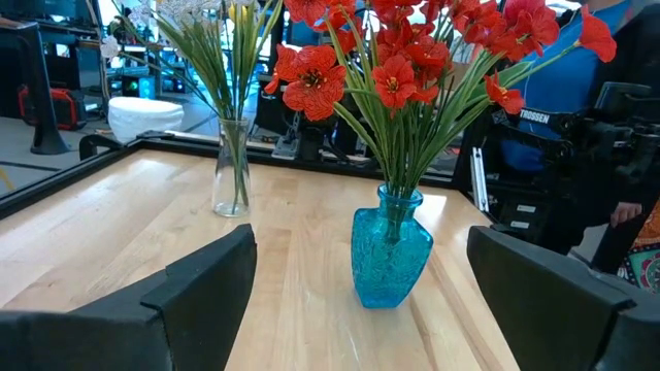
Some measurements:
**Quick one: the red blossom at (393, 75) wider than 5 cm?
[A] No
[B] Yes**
[A] No

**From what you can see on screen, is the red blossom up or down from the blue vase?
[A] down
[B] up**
[B] up

